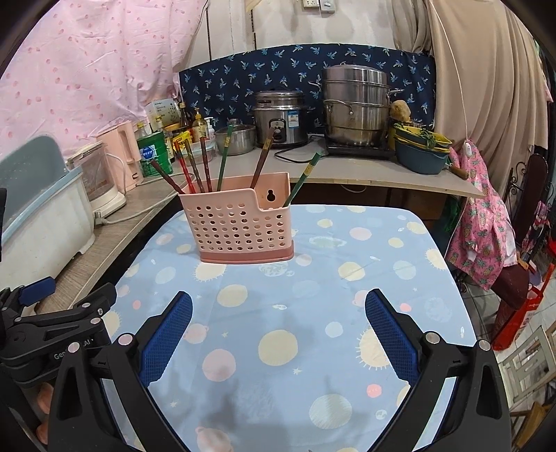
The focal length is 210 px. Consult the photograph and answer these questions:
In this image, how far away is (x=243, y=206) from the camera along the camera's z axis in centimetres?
33.7

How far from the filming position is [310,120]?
3.514 ft

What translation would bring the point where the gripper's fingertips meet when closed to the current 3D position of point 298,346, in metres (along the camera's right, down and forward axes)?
(0.025, 0.114, 0.130)

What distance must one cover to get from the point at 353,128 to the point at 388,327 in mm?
798

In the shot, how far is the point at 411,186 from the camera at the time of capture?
1.915ft

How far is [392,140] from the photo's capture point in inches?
30.87

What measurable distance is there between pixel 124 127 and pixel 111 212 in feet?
0.966

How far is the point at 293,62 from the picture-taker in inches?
33.31

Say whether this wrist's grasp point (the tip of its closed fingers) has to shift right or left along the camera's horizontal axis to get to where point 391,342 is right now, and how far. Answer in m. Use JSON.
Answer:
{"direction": "right", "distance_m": 0.047}

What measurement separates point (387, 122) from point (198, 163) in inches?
31.63

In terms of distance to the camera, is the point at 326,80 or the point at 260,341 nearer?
the point at 260,341

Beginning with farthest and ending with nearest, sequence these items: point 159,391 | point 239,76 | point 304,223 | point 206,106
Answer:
point 206,106 > point 239,76 > point 304,223 > point 159,391

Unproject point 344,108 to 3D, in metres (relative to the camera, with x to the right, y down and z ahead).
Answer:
(0.237, -0.457, 0.665)

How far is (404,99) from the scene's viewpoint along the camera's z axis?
814 mm

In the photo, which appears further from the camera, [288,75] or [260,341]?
[288,75]

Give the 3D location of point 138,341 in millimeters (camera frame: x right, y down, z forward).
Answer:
(-56, 43, 64)

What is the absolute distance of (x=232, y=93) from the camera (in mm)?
1013

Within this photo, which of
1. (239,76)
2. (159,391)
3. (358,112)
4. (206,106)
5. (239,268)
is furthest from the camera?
(206,106)

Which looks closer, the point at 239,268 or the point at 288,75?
the point at 239,268

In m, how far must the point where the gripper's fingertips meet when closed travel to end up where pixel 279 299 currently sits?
0.208

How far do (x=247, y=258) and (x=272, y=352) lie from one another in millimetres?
189

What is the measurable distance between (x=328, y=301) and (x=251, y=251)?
0.537ft

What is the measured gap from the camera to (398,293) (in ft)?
0.999

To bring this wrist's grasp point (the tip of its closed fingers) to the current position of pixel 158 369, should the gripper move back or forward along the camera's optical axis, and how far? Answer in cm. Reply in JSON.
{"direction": "back", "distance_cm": 6.4}

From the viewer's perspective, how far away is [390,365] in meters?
0.214

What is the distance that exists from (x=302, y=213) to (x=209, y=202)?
259 millimetres

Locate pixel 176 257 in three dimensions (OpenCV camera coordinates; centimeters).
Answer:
(-22.2, 5.2, 42.7)
